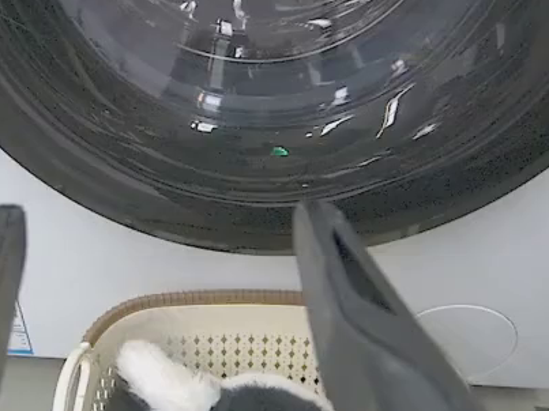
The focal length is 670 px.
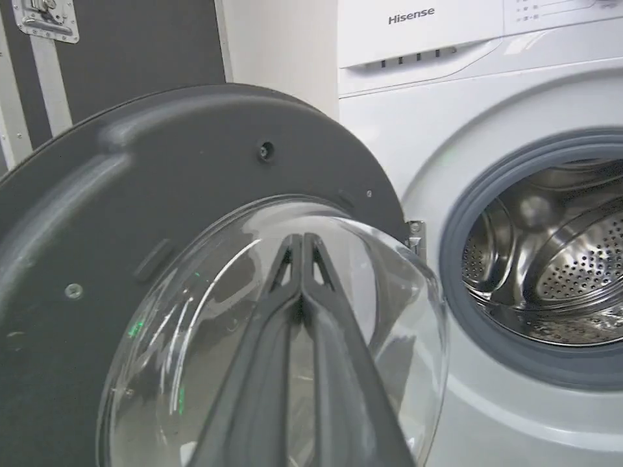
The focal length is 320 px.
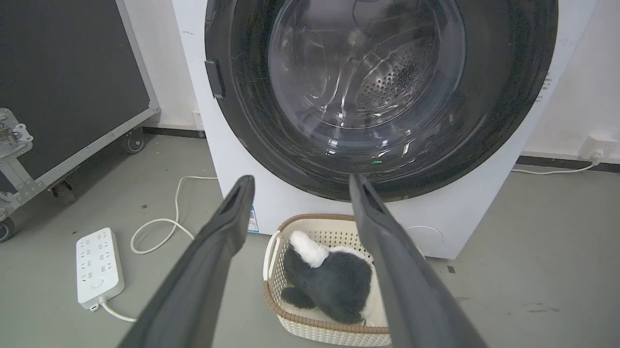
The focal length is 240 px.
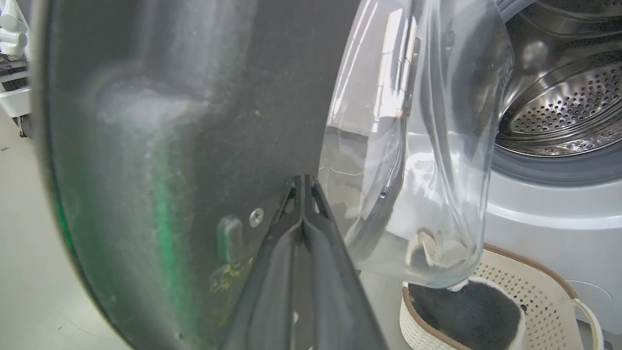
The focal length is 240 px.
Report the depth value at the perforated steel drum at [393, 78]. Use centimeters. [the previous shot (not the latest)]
40.9 cm.

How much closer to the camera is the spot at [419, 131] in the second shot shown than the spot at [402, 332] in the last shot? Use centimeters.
9.3 cm.

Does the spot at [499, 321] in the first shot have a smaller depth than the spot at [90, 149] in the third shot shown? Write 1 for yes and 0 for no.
1

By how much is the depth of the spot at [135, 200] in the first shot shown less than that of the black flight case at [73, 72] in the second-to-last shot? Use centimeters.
24.7 cm.

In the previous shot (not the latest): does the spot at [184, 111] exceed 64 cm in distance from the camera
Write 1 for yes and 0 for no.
1

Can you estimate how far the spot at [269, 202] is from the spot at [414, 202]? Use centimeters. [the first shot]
10.2 cm.

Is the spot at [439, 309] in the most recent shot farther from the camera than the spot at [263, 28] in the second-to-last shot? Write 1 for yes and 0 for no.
1

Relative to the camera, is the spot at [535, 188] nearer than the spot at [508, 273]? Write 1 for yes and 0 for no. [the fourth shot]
1

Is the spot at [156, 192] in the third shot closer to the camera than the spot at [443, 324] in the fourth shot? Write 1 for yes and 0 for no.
0

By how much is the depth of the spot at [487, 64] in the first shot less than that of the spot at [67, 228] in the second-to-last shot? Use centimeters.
30.1 cm.

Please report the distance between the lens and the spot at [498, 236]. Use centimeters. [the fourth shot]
48.0 cm.

